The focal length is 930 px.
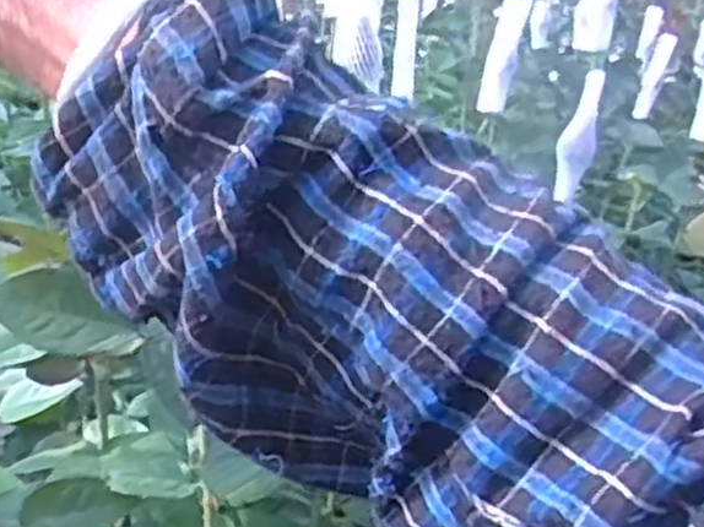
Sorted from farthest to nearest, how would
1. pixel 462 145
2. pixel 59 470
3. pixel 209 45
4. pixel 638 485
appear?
pixel 59 470
pixel 462 145
pixel 209 45
pixel 638 485

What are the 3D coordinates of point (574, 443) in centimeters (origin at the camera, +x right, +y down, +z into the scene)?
(5.3, 4.3, 22.4)

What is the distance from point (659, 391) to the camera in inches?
8.60

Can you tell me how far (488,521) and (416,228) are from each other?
7.3cm

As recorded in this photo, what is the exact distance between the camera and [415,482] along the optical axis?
0.794 ft

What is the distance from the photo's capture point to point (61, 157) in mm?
243

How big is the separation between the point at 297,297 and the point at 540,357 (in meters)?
0.063

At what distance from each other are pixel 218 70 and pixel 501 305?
0.091 m

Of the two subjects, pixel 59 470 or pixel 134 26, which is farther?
pixel 59 470

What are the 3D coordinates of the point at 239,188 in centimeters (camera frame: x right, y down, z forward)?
(-2.7, -1.8, 21.9)

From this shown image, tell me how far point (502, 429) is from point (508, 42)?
2.142ft

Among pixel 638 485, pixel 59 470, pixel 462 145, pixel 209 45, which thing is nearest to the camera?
pixel 638 485

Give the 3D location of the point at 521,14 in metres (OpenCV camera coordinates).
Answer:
(0.145, -0.214, 0.800)

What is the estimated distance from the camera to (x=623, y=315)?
0.732 feet

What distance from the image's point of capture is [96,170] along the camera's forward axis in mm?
239

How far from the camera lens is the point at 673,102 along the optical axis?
146.9 centimetres

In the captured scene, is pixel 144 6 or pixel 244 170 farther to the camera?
pixel 144 6

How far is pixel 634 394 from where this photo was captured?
222 mm

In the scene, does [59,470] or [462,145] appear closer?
[462,145]

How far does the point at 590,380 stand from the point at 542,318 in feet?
0.060

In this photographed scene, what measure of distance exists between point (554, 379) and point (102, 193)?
0.124 meters

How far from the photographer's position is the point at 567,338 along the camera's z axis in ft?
0.728

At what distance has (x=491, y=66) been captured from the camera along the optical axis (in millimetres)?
853
